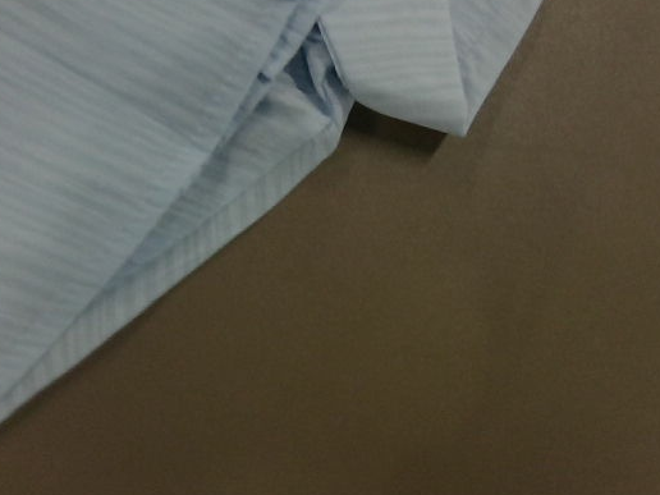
Q: Depth estimate for pixel (50, 232), please. Roughly is fine. Answer in a sentence.
A: The distance between the lens and pixel (50, 232) is 17cm.
Q: What's the as-the-crow-flies distance from pixel (388, 111) to pixel (463, 335)? Roughly is fine. Answer in a sentence.
A: The distance separating pixel (388, 111) and pixel (463, 335) is roughly 8cm.
Q: Pixel (388, 111) vs pixel (626, 376), which is nearer the lens? Answer in a sentence.
A: Comparing how far pixel (388, 111) and pixel (626, 376) are from the camera, the nearer is pixel (388, 111).
Q: How far does pixel (499, 202) lie from the point of view of this shot? Roughly is fine. Answer in a sentence.
A: Measured from the camera, pixel (499, 202) is 21cm away.
